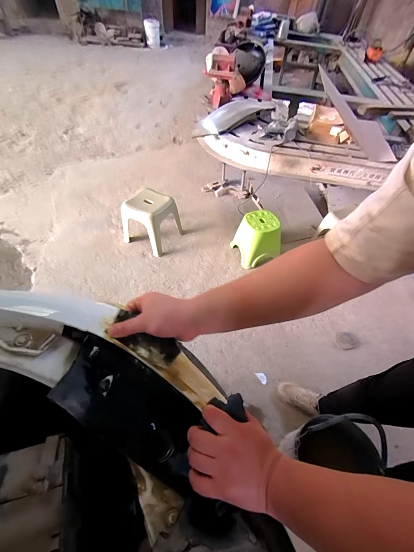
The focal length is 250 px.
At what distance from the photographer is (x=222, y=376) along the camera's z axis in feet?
4.09

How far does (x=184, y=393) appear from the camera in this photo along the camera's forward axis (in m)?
0.36

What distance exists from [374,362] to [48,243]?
2.30 metres

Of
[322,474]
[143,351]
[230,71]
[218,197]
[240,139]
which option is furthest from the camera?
[218,197]

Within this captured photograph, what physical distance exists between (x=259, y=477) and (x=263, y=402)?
98.8 centimetres

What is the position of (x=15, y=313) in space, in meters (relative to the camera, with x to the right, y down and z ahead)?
(-0.279, 0.058, 0.370)

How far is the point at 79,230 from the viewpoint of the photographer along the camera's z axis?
1.97 m

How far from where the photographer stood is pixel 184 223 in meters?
2.15

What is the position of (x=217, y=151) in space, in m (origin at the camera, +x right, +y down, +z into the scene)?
(0.078, -0.835, 1.819)

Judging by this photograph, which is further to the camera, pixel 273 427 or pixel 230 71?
pixel 230 71

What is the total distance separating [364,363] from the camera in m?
1.30

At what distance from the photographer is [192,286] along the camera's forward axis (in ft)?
5.65

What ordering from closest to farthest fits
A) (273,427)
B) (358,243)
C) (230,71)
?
(358,243) < (273,427) < (230,71)

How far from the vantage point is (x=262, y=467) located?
0.927ft

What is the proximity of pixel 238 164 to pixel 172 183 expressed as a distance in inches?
37.94

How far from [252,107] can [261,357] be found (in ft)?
5.78

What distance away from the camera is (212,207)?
2.31 m

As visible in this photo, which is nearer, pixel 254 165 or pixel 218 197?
pixel 254 165

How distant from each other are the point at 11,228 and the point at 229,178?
6.206ft

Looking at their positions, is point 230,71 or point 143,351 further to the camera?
point 230,71

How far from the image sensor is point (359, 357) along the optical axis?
132.5cm

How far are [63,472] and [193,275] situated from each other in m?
1.48

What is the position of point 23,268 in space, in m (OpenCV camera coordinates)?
(-1.222, -0.031, 1.730)
